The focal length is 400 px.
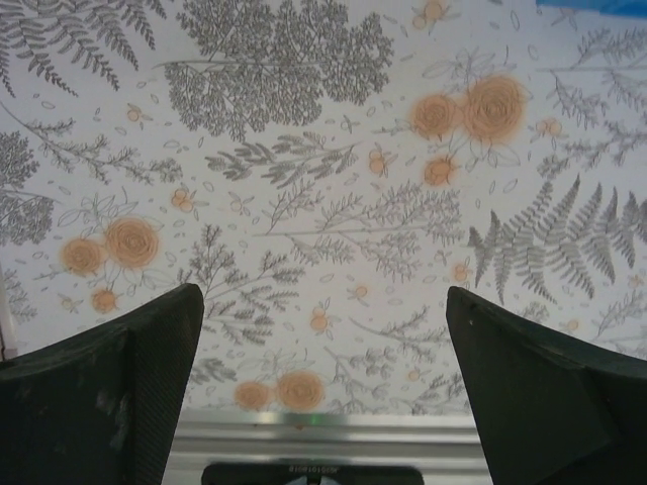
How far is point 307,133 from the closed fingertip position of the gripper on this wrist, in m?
0.16

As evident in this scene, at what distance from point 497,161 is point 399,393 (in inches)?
8.09

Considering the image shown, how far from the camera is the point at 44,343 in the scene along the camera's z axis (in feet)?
1.06

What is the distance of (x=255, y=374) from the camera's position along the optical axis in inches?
13.12

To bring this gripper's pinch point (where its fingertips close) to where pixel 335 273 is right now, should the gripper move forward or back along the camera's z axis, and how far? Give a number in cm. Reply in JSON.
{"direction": "forward", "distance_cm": 16.1}

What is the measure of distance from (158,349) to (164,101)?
0.22 m

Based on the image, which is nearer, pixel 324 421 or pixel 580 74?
pixel 580 74

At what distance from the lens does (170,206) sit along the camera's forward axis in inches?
11.60

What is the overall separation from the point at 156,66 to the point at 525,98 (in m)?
0.26

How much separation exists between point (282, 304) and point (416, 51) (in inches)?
8.25

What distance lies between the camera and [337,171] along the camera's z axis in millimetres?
289

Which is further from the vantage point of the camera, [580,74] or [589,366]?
[580,74]

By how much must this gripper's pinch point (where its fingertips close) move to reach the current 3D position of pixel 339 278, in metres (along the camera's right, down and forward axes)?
(0.014, 0.009, 0.162)

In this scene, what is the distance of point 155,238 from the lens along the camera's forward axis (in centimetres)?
30.1

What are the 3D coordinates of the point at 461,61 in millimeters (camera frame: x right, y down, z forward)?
(98, -125, 270)

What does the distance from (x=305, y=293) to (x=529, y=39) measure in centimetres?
24.0

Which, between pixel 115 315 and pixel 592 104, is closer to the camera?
pixel 592 104

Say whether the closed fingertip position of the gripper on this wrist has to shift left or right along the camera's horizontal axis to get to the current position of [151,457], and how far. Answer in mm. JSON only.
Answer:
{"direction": "left", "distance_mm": 46}

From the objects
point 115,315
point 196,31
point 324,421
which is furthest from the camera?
point 324,421

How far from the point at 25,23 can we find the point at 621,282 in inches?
18.69

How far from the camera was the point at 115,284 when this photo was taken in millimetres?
311

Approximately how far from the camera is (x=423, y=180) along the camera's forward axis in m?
0.29

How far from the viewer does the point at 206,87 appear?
0.27 meters

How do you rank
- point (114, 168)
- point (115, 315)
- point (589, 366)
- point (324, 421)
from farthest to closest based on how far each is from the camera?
point (324, 421) → point (115, 315) → point (114, 168) → point (589, 366)

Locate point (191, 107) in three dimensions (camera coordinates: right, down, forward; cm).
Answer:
(-9.0, -9.5, 27.6)

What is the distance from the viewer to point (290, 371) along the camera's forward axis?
0.33 meters

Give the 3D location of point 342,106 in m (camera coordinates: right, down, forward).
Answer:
(0.016, -0.096, 0.277)
